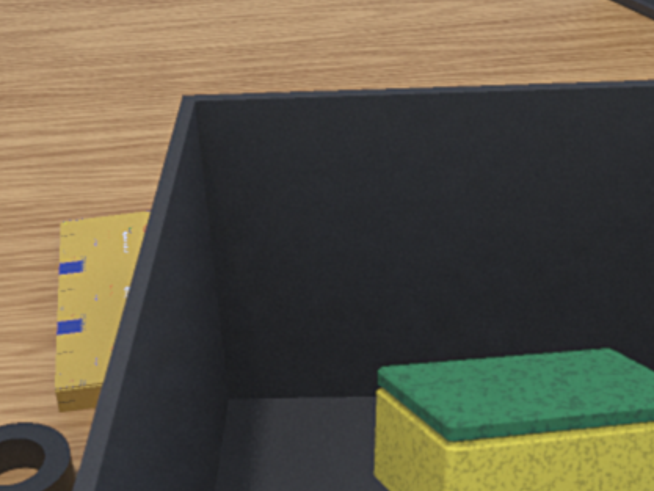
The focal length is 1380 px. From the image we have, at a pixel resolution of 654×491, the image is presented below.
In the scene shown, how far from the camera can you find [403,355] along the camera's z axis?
0.674 meters

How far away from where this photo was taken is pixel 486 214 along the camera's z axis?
629 millimetres

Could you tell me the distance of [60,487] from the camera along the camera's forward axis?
630 millimetres

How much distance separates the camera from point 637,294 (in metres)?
0.650

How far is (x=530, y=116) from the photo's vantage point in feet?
1.972

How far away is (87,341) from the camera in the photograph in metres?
0.721

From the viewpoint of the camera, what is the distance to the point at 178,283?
548 millimetres

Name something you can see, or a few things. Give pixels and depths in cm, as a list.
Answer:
- sponge (537, 444): 41.2 cm

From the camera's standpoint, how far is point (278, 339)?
0.672 meters
